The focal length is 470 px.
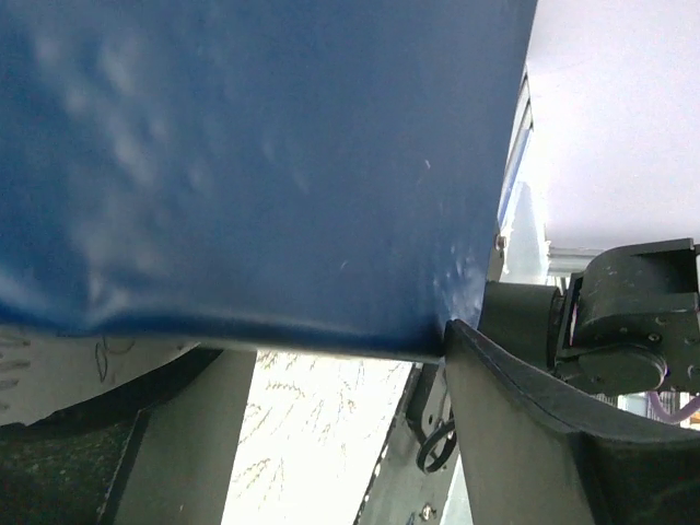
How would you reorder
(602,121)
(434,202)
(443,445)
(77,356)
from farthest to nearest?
(602,121) > (443,445) > (434,202) > (77,356)

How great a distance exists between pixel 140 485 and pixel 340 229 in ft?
0.23

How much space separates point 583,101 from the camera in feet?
1.68

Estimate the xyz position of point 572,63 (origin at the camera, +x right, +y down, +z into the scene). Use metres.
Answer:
(0.233, -0.207, 0.487)

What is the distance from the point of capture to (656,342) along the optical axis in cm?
25.0

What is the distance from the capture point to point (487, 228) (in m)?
0.18

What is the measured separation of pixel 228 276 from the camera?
0.09 metres

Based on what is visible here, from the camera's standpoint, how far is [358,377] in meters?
0.23

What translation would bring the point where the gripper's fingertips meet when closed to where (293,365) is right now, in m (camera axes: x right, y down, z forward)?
(-0.022, 0.021, 0.038)

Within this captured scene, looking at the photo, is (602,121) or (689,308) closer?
(689,308)

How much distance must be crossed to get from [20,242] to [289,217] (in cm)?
5.1

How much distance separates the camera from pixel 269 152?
9.9cm

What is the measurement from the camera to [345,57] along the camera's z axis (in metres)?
0.11

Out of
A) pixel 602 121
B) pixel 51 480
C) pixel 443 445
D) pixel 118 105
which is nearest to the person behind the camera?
pixel 51 480

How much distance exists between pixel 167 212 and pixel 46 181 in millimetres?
19

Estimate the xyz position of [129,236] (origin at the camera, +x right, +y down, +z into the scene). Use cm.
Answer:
(-3.6, -0.4, 7.7)

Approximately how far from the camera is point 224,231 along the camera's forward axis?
91mm

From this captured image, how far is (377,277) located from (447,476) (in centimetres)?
26.4

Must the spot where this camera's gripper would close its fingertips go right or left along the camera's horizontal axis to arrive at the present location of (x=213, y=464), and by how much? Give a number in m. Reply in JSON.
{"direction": "left", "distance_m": 0.032}

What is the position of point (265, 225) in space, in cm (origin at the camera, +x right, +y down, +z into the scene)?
(-1.8, -0.8, 9.9)

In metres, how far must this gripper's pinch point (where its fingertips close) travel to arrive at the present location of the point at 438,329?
0.03

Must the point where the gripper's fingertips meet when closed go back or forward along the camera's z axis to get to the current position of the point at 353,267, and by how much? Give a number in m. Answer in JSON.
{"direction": "back", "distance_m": 0.028}

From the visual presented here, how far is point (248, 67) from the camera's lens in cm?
9.4

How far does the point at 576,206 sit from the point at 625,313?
0.40m

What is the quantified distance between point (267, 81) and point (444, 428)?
0.27m

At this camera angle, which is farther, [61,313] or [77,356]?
[77,356]

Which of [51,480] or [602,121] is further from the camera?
[602,121]
